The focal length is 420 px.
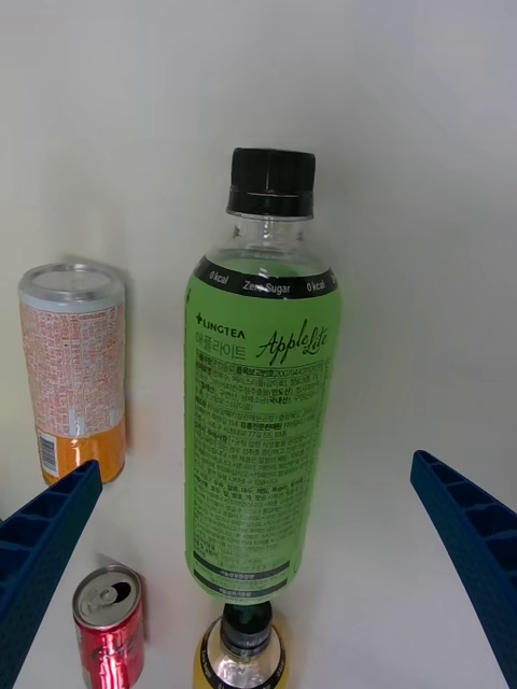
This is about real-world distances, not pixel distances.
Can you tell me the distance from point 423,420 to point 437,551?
0.256 feet

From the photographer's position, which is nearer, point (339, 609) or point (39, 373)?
point (39, 373)

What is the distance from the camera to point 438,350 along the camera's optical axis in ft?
0.595

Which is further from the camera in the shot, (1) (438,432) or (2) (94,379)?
(2) (94,379)

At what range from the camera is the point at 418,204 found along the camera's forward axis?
0.539 ft

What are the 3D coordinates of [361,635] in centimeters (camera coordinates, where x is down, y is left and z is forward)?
(18.4, -6.6, 26.5)

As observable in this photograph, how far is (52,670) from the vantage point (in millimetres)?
519

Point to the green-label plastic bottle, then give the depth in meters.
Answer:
(262, 420), 0.160 meters

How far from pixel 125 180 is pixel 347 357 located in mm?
146

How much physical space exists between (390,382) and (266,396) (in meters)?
0.071

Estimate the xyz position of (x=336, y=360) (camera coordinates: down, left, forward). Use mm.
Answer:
(7, -38, 204)

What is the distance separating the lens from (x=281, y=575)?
20.4 centimetres

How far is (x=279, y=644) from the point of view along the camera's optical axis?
272 millimetres

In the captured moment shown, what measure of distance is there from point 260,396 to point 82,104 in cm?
17.8

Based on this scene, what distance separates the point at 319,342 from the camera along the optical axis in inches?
6.05

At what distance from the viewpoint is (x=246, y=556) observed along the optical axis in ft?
0.626

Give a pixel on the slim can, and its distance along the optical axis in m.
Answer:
(73,371), 0.221 m

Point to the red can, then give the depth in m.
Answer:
(108, 624), 0.317 m

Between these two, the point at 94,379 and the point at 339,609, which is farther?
the point at 339,609

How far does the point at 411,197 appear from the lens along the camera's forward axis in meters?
0.165
